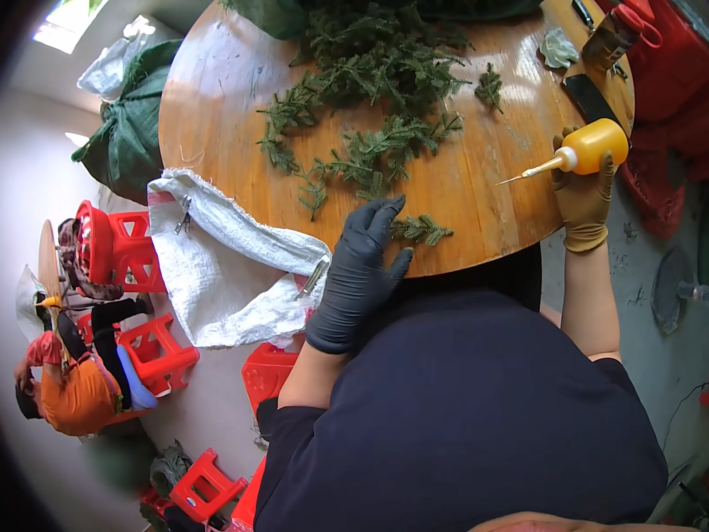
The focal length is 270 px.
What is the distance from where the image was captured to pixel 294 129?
15.47 inches

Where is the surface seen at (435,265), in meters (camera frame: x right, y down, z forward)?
(0.108, 0.000, 0.357)

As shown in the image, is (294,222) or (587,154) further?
(294,222)

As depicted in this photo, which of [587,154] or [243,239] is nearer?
[587,154]

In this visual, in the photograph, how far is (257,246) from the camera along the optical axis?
1.355 feet

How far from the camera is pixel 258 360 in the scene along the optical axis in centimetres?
75.2

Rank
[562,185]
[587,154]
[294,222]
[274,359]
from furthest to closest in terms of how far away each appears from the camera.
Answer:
[274,359] > [294,222] > [562,185] > [587,154]

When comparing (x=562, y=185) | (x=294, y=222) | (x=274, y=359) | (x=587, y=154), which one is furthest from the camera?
(x=274, y=359)

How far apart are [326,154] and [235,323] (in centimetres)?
30.8

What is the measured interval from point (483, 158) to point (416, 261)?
0.177m

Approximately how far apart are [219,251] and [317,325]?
35.8cm

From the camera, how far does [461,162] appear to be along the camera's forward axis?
0.339 meters

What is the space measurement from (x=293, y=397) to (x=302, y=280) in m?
0.180

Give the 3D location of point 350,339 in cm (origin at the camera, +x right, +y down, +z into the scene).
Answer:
(-0.6, 8.4, 30.8)

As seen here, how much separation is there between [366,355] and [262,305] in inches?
8.72

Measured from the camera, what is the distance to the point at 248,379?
0.743m

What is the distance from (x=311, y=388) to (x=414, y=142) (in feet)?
1.193

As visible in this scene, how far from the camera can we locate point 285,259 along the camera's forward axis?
0.404 m

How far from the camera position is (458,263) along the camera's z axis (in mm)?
351

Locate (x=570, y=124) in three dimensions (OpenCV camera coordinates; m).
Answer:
(0.340, -0.233, 0.290)

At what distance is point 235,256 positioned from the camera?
0.583 meters

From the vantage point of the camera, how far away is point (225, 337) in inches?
16.37
